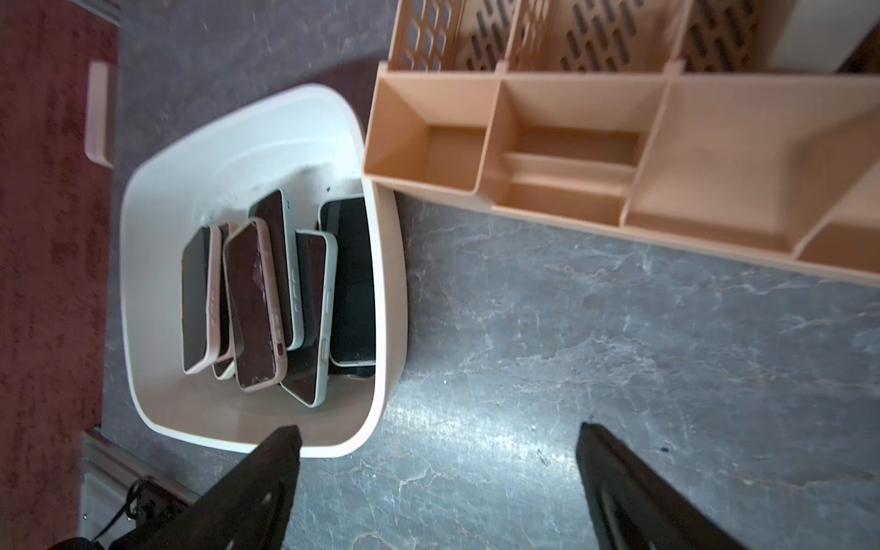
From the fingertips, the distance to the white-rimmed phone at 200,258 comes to 39 cm.
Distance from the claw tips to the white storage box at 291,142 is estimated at 33 cm.
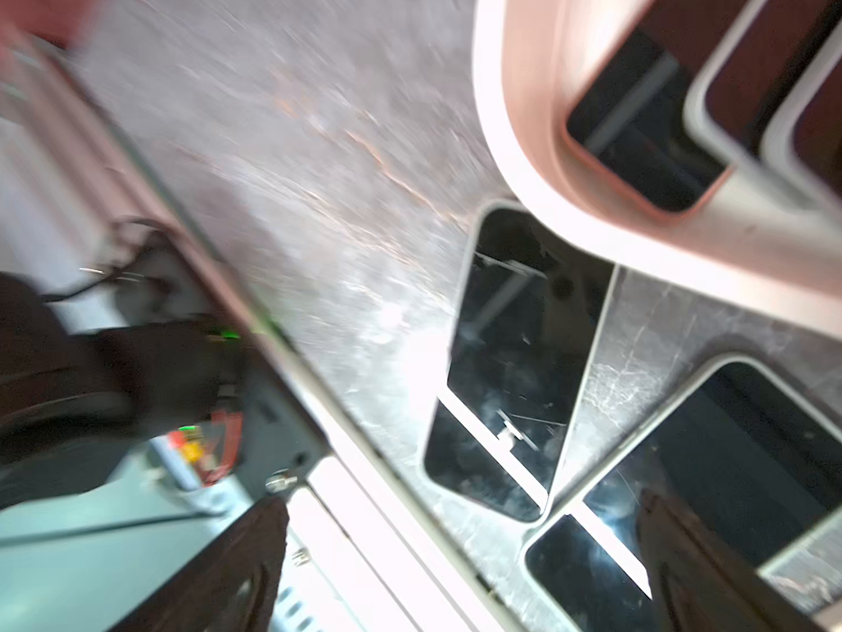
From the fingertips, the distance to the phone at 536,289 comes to 13 cm.
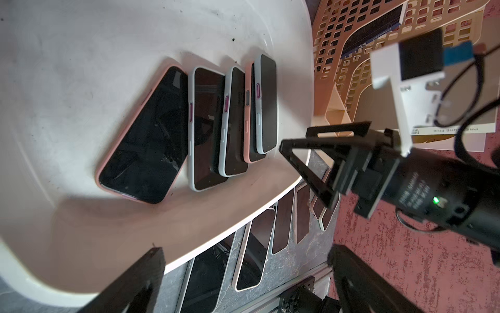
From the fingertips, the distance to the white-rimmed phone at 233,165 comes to 18 cm.
